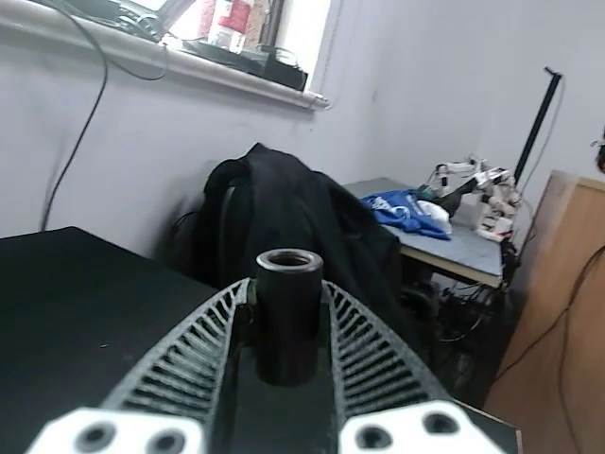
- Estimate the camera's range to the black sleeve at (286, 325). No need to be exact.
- 13 centimetres
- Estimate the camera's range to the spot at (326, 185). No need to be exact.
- 91 centimetres
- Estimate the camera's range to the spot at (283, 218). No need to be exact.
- 73 centimetres
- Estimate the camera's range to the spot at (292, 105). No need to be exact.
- 109 centimetres
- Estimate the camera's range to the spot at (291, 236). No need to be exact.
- 73 centimetres
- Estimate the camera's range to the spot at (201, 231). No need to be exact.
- 76 centimetres
